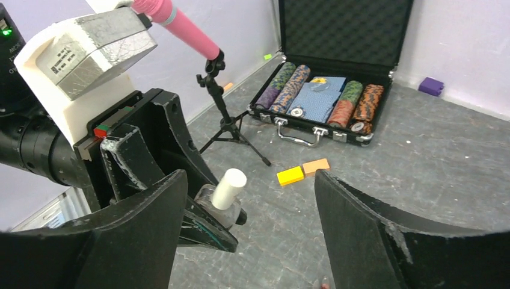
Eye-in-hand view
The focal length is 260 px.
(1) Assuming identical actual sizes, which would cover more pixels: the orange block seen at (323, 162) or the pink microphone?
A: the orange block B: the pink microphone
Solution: B
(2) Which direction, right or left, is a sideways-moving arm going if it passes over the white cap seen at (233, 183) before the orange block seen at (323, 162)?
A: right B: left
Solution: A
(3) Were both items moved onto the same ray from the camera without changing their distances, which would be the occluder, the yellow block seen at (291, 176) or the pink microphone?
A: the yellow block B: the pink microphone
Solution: B
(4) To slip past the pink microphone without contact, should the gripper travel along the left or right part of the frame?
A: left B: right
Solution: B
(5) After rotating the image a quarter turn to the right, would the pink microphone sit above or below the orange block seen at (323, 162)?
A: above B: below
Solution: A
